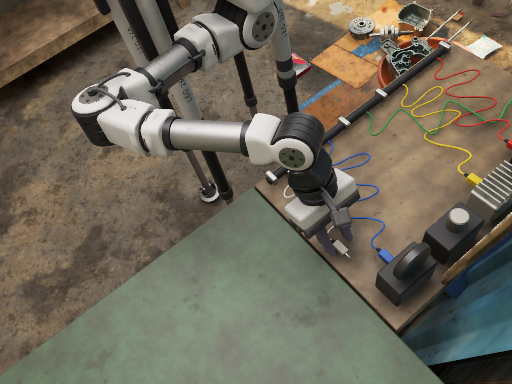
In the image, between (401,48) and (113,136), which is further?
(401,48)

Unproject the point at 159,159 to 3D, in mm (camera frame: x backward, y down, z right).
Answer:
(-2081, -157, -466)

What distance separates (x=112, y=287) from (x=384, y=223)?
1338 millimetres

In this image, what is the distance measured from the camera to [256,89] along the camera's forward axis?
221.2 centimetres

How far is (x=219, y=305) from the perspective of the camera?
754 millimetres

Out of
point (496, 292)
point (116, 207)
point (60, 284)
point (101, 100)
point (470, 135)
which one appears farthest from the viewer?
point (116, 207)

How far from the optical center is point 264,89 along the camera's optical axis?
2202mm

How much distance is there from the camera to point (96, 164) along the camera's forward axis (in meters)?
2.14

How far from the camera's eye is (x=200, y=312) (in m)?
0.75

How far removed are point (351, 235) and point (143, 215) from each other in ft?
4.45

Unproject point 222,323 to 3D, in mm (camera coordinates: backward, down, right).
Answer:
(-736, 225, -57)

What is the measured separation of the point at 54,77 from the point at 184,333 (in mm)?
2314

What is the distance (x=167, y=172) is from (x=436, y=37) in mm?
1393

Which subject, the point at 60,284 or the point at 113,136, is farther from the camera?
the point at 60,284

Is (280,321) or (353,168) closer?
(280,321)

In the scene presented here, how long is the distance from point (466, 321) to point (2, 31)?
2773 millimetres

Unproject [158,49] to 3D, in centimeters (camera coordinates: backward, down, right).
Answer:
(-94.6, -31.3, -21.4)

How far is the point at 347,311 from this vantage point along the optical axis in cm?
70.9

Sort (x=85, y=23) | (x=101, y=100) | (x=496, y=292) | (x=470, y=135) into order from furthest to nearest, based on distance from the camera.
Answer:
(x=85, y=23)
(x=470, y=135)
(x=101, y=100)
(x=496, y=292)

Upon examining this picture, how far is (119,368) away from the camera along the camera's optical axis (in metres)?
0.73

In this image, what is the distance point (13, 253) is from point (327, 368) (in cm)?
175.4

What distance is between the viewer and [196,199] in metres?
1.92

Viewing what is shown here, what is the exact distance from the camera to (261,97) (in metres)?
2.18
